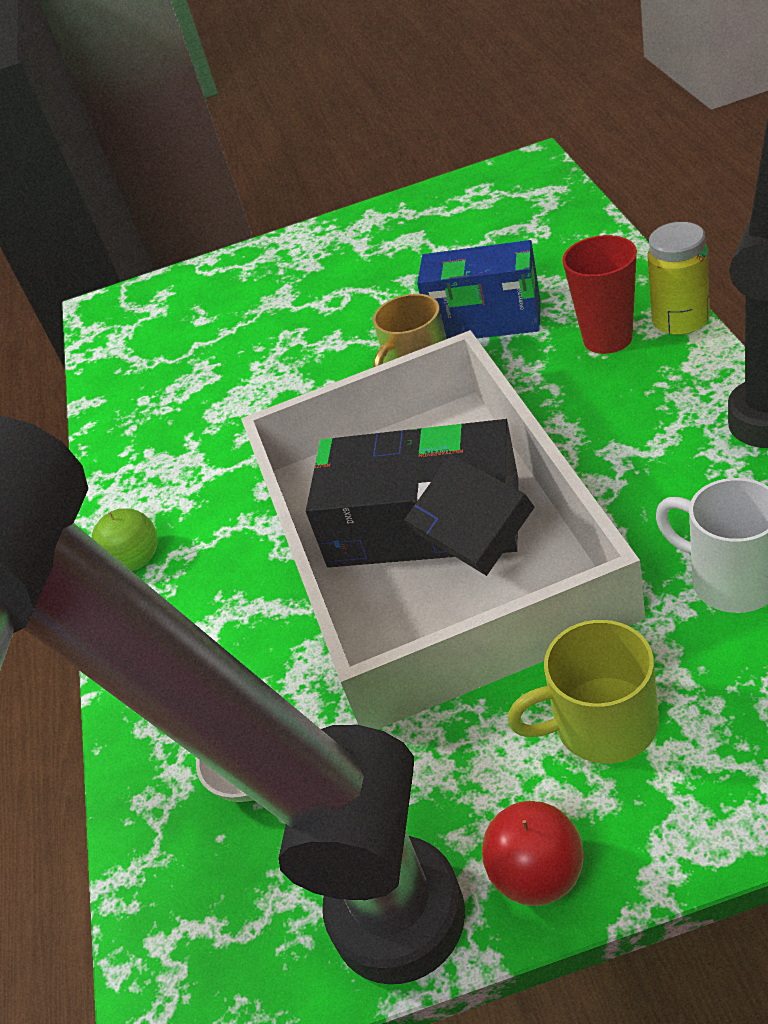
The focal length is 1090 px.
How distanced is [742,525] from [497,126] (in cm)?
229.6

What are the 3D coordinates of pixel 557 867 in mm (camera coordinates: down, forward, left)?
(240, 738, -117)

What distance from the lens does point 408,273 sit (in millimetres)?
1411

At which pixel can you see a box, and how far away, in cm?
(390, 485), 100.4 cm

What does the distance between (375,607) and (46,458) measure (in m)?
0.512

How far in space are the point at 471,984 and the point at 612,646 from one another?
0.274 meters

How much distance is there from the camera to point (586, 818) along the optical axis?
0.816 metres

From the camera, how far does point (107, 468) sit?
1258 mm

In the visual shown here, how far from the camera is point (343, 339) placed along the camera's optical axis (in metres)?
1.337

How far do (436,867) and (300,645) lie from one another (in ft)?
0.928

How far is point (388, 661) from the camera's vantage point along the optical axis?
86.7 centimetres

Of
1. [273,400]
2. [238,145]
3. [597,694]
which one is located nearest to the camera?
[597,694]

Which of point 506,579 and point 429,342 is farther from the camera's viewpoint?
point 429,342

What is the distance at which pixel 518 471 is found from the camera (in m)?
1.096

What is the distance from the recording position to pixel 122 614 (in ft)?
1.823

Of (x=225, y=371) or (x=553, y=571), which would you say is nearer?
(x=553, y=571)

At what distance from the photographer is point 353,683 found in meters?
0.869

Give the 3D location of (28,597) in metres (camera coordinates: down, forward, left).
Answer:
(0.040, 0.507, 0.165)

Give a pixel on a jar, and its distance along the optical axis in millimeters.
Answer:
(678, 278), 1140 millimeters
